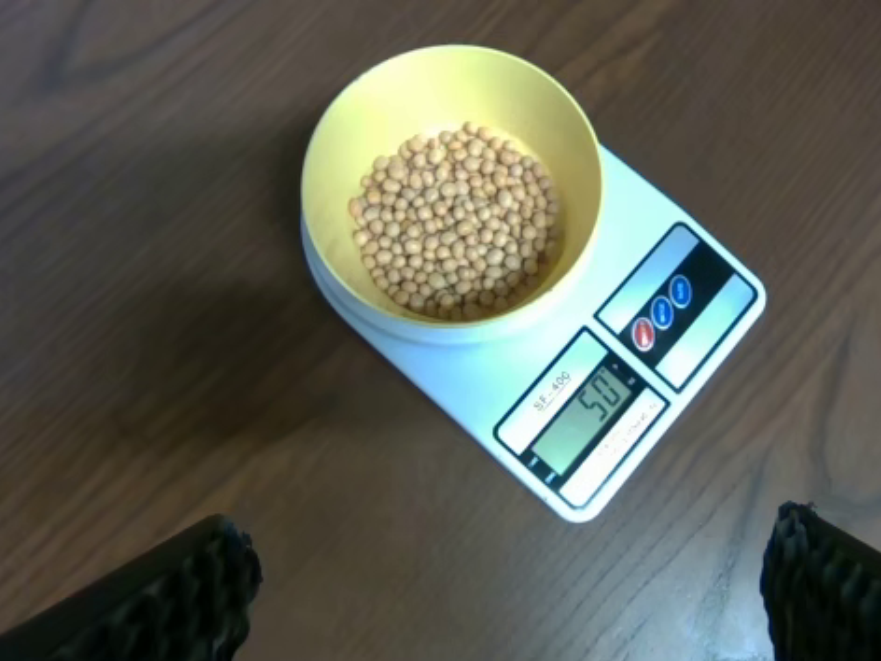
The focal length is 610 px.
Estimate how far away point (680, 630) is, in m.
0.280
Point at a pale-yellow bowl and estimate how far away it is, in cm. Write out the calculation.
Position in the image: (439, 86)
Edges: (303, 185), (601, 185)
Size in the image = 601 - 303 = 298 px
Actual size ~ 11.9 cm
Distance = focal length * actual size / size in the image = 610 * 11.9 / 298 = 24.4 cm
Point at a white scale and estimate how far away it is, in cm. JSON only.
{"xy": [568, 393], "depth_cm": 28.5}
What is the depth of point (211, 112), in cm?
33.5
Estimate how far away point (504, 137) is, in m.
0.286
